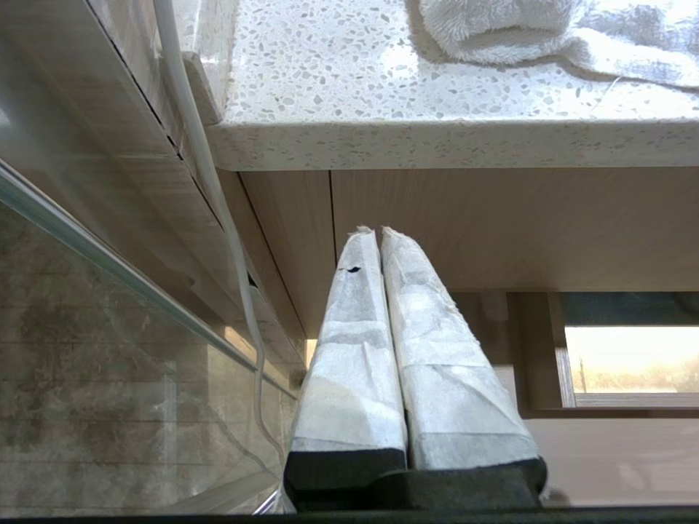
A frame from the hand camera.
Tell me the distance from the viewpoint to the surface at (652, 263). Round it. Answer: 44 cm
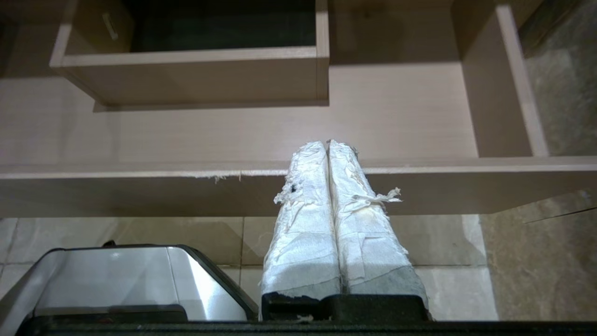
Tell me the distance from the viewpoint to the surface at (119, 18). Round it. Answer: 55 cm
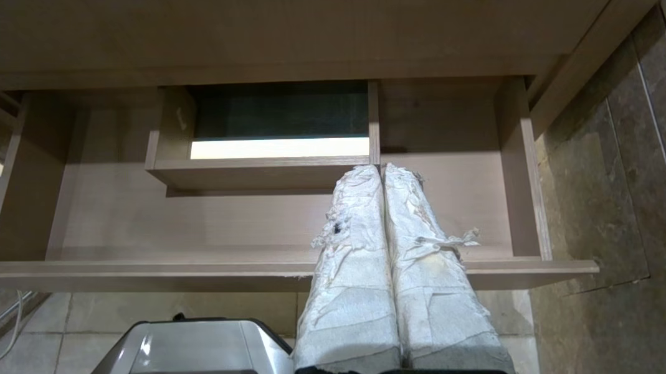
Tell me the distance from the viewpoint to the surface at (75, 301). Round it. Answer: 97 cm
